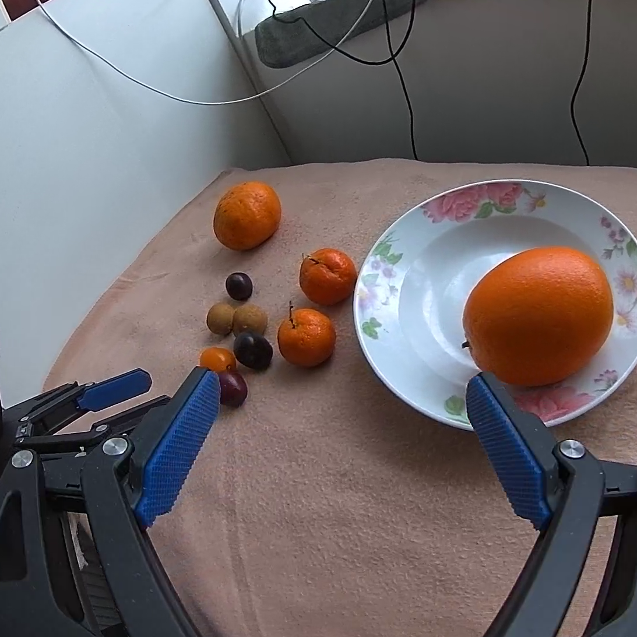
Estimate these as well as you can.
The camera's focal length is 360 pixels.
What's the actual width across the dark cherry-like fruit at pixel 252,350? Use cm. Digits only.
2.7
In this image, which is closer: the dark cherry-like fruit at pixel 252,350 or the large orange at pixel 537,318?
large orange
